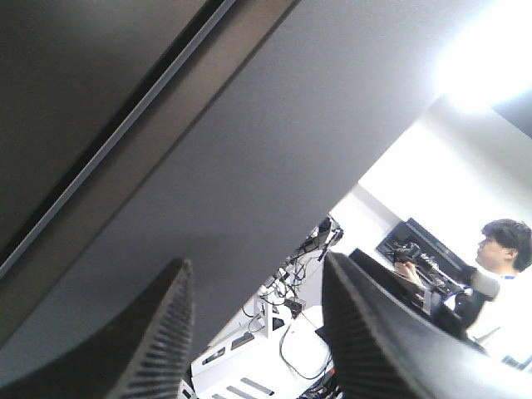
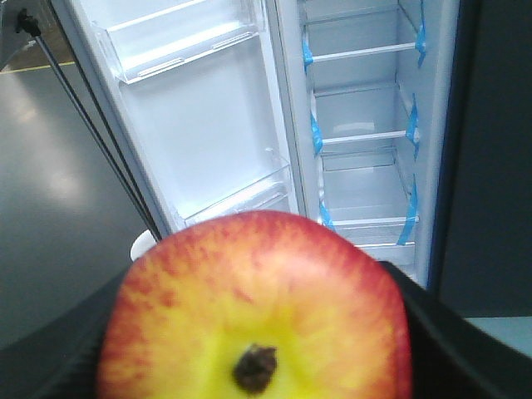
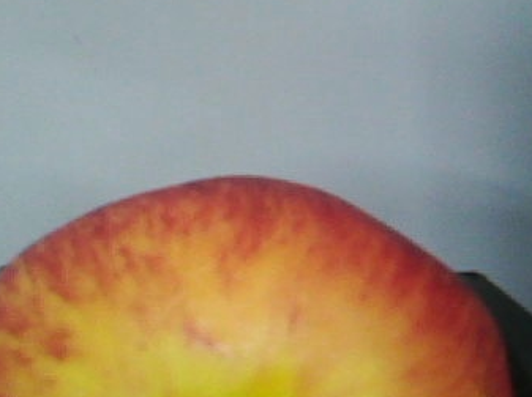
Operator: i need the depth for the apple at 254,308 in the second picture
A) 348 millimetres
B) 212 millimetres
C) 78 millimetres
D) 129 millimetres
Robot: C)
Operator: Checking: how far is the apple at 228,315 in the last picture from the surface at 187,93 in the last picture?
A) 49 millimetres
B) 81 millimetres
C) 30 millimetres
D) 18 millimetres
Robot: B)
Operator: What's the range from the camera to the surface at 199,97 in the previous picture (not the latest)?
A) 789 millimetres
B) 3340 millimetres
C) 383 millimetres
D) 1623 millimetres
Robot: A)
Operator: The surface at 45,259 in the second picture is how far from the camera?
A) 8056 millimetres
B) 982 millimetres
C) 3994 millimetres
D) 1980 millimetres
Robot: D)
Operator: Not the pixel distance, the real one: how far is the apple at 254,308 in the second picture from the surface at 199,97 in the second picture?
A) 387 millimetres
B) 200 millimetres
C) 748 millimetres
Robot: C)
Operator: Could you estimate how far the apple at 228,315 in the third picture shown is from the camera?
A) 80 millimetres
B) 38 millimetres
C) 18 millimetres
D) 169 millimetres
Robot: A)
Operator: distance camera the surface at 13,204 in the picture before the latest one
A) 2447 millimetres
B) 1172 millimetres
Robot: A)
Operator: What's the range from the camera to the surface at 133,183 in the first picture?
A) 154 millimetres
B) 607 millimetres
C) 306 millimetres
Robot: A)
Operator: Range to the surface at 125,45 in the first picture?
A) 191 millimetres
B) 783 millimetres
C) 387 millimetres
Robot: A)
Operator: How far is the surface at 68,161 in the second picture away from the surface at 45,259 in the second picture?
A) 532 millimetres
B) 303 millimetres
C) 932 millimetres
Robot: C)
